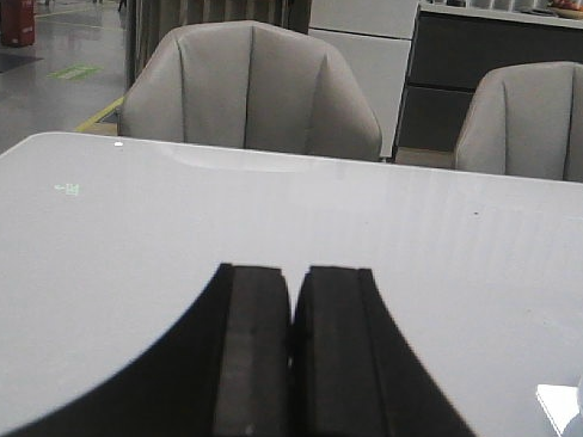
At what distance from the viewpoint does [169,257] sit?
0.56m

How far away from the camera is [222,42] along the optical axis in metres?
1.14

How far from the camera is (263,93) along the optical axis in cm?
116.4

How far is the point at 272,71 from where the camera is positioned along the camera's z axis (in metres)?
1.16

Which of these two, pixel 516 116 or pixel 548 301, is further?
pixel 516 116

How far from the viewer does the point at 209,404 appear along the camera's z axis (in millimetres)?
76

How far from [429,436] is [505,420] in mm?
370

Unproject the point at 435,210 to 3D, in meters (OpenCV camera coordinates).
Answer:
(0.184, -0.010, 0.750)

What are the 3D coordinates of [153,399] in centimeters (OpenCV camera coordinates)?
(-1.7, 2.2, 7.5)

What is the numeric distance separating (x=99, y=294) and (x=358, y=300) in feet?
1.39

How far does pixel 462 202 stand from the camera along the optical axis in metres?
0.79

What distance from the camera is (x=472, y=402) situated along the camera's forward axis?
0.42 m

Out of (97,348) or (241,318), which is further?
(97,348)

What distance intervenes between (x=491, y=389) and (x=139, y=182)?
0.48m

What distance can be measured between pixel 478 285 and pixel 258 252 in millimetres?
217

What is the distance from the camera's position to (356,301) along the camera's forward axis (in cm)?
10.4

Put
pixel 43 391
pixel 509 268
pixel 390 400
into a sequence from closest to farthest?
pixel 390 400 → pixel 43 391 → pixel 509 268

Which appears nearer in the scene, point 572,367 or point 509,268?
point 572,367

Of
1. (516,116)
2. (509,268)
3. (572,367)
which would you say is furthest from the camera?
(516,116)

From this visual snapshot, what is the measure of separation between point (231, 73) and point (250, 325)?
1102 millimetres

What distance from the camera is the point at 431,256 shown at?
626 millimetres

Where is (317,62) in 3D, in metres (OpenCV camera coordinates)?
(0.051, -0.310, 1.148)

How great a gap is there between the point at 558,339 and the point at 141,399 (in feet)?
1.64
